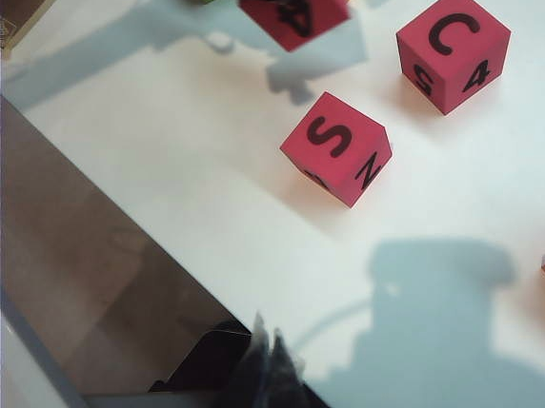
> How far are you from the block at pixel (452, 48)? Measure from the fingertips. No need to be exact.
0.24 m from the fingertips.
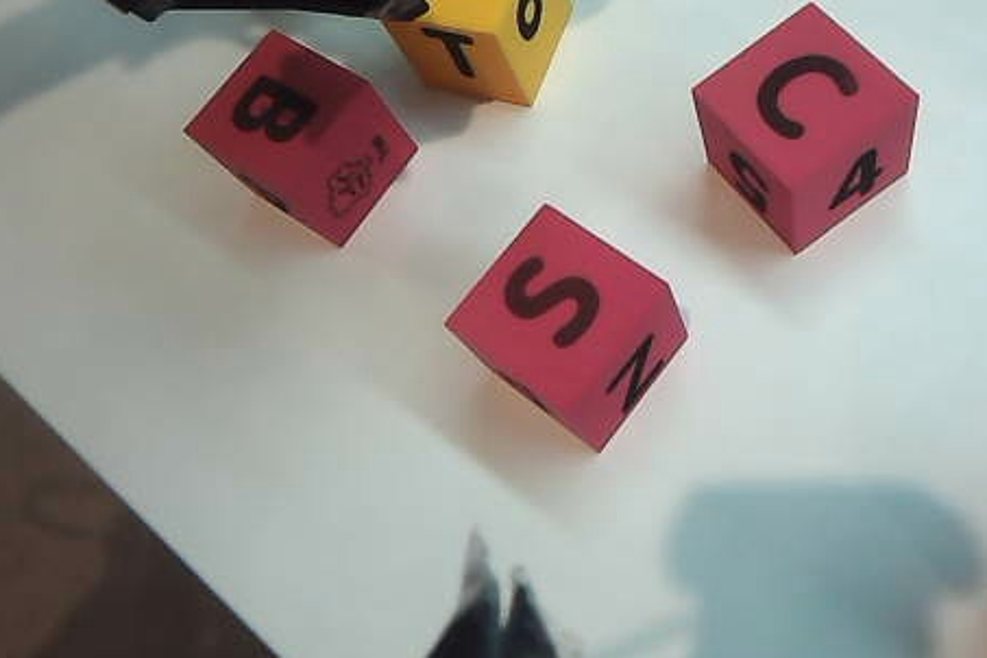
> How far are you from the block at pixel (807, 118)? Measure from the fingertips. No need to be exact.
0.24 m from the fingertips.
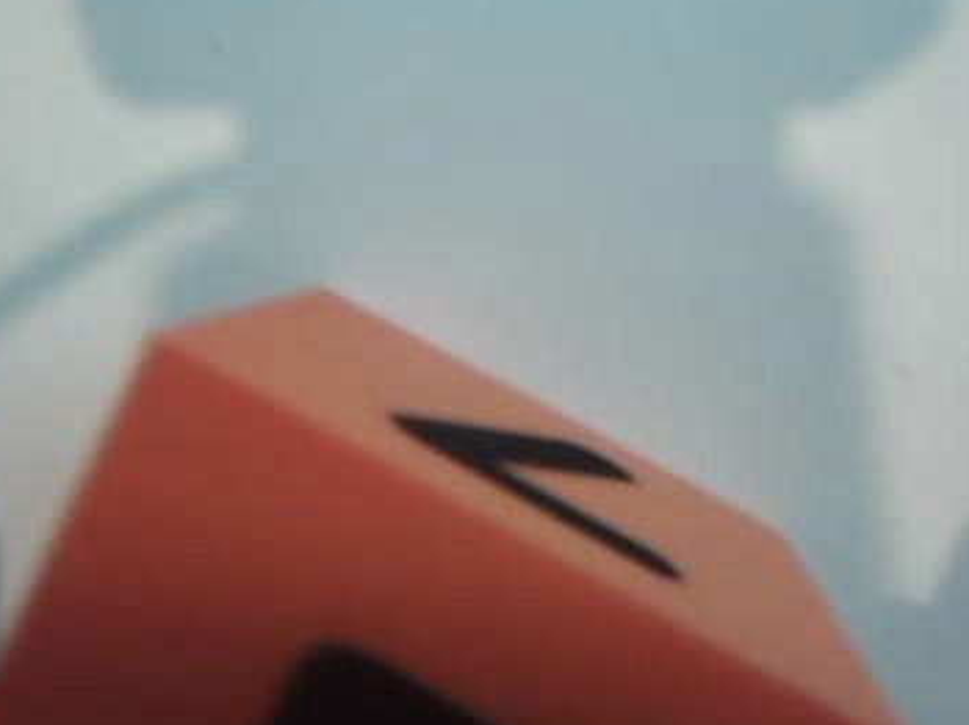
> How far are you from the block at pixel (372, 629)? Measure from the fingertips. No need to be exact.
0.02 m from the fingertips.
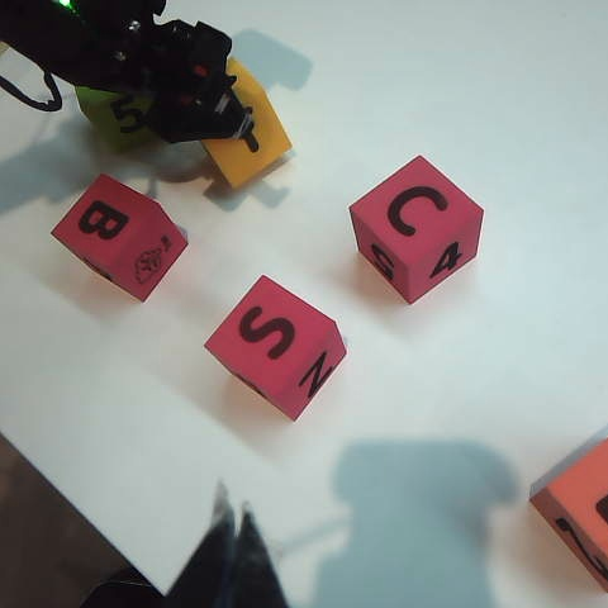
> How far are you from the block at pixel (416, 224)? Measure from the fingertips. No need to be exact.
0.24 m from the fingertips.
